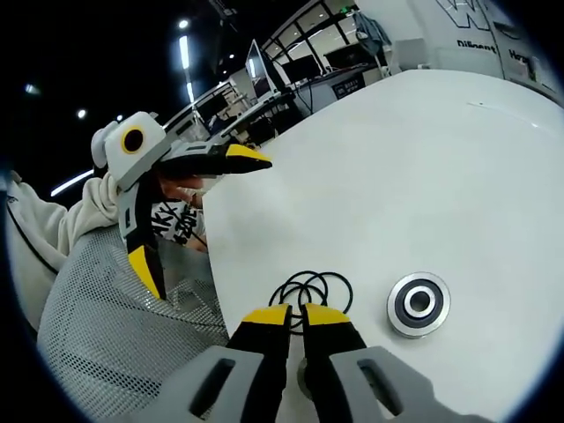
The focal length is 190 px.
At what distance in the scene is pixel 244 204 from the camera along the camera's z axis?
31.8 centimetres

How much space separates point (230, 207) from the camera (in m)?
0.34

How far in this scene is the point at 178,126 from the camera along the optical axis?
3.98 meters

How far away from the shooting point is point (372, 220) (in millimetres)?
165

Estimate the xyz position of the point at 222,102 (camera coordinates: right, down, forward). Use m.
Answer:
(-1.239, -2.067, 2.778)

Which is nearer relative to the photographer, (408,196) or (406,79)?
(408,196)

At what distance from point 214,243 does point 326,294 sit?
0.680 feet

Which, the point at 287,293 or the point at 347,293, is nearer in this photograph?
the point at 347,293

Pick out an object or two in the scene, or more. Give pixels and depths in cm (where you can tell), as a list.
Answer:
- rubber rings (311, 285)
- metal wheel (420, 304): 8.1 cm

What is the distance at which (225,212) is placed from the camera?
336mm

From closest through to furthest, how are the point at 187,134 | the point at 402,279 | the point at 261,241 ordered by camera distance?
the point at 402,279, the point at 261,241, the point at 187,134

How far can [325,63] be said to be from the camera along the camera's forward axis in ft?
8.78

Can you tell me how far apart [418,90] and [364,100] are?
182 mm

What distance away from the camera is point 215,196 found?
0.44m

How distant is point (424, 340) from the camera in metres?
0.07

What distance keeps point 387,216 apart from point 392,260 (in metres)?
0.05

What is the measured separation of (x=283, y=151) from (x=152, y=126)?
1.022 feet

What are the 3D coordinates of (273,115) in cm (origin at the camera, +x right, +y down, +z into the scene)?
(-26.4, -155.2, 258.4)
